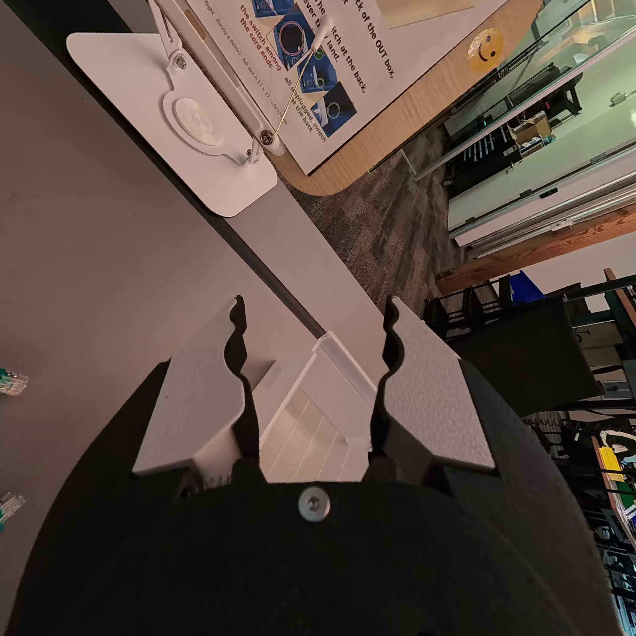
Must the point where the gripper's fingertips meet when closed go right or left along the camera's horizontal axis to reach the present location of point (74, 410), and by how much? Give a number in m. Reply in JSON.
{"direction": "left", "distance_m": 0.187}

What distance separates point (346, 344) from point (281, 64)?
35.8 cm

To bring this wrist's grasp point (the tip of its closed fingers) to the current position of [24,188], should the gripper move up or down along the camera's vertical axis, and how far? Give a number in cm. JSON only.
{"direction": "up", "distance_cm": 9.5}

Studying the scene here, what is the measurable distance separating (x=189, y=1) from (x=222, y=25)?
0.026m

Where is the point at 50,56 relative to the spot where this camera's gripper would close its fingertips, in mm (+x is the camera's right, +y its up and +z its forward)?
(-258, 242, 105)

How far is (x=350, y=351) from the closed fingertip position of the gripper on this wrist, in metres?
0.324

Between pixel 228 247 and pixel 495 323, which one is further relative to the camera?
pixel 495 323

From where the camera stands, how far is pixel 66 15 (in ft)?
0.917

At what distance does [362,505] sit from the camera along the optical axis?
50 millimetres

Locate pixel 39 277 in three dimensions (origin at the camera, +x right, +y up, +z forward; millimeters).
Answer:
(-222, 32, 213)

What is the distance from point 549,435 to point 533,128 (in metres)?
4.458

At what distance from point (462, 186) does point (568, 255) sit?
70.47 inches

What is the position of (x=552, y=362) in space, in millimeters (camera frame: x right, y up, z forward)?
(636, -121, 724)

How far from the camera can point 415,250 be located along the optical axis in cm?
277.3

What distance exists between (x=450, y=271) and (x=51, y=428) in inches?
123.62

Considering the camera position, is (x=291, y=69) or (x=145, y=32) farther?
(x=145, y=32)

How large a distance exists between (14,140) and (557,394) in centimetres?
119.1

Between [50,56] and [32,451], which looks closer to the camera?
[32,451]

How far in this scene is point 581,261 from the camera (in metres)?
3.758

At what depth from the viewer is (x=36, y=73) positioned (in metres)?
0.248

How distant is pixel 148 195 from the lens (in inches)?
11.44

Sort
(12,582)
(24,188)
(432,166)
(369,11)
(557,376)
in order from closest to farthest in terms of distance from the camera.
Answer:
(12,582) → (369,11) → (24,188) → (557,376) → (432,166)

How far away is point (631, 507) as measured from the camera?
2.795 metres

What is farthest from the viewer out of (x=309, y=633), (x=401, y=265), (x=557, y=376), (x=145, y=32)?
(x=401, y=265)

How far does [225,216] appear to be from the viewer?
13.75 inches

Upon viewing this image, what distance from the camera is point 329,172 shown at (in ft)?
0.854

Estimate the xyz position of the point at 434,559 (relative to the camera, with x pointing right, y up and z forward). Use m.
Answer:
(0.019, -0.039, 0.044)
